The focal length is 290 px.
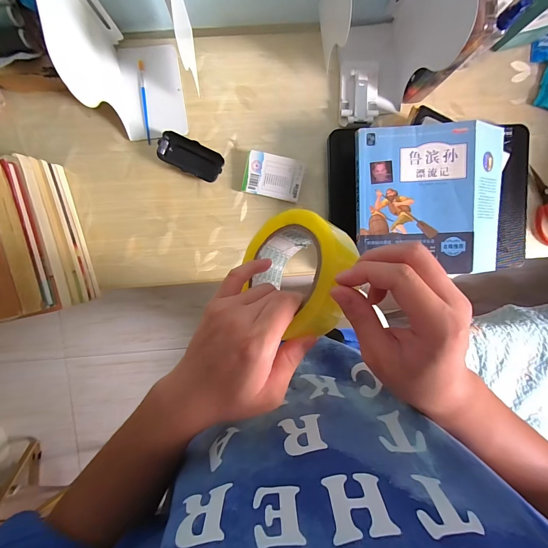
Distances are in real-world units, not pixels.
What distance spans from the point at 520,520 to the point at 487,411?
0.071 m

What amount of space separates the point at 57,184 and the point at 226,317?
449mm

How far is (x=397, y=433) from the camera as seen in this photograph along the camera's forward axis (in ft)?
0.728

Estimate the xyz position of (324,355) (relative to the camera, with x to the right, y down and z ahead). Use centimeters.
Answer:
(5.5, 8.9, 31.6)

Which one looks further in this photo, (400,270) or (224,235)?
(224,235)

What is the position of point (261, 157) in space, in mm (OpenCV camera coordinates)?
(-22, -201, 502)

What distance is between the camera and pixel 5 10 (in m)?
0.348

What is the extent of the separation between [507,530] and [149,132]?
624mm

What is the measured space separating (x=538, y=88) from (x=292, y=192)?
0.491 meters

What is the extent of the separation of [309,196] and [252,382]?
1.326 ft

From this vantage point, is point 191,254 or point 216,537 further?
point 191,254

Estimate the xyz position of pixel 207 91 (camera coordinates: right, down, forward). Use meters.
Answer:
(-0.117, -0.321, 0.509)

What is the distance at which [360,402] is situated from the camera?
0.252m

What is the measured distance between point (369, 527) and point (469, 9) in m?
0.527

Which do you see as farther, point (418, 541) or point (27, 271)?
point (27, 271)

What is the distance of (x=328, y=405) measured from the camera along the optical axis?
244 millimetres

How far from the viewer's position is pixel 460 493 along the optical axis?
0.175 m

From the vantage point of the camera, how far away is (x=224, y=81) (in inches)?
19.98

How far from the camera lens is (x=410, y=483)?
0.590 ft

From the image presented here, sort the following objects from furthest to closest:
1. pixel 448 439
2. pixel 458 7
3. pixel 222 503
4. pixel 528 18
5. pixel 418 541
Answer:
pixel 528 18, pixel 458 7, pixel 448 439, pixel 222 503, pixel 418 541

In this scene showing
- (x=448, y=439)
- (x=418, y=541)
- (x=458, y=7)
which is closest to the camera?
(x=418, y=541)

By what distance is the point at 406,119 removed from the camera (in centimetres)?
50.3

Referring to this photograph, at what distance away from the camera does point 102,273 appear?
0.535 m
